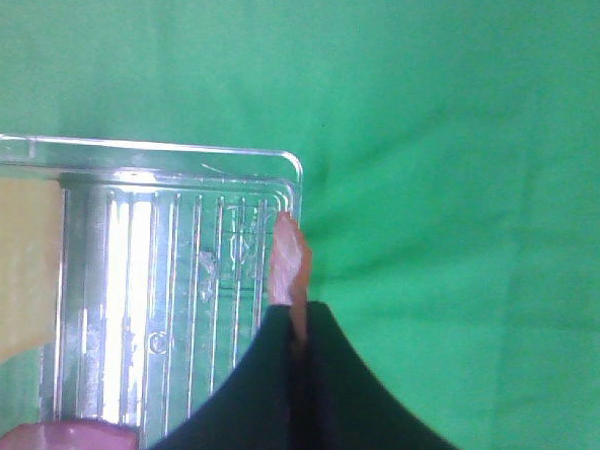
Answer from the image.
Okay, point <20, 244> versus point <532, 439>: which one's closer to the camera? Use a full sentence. Comparing how far point <20, 244> and point <532, 439> are from the camera, the nearer is point <20, 244>.
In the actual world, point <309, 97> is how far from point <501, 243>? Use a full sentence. Measured point to point, point <309, 97> and point <501, 243> are 12.4 centimetres apart.
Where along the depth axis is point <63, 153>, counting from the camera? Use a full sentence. The camera is separated from point <63, 153> by 24.8 centimetres.
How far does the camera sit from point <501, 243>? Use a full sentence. In camera coordinates, point <501, 243> has a depth of 26.4 centimetres.
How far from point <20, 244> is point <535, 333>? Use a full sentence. The distance from point <535, 333> to point <20, 244> is 25.3 centimetres.
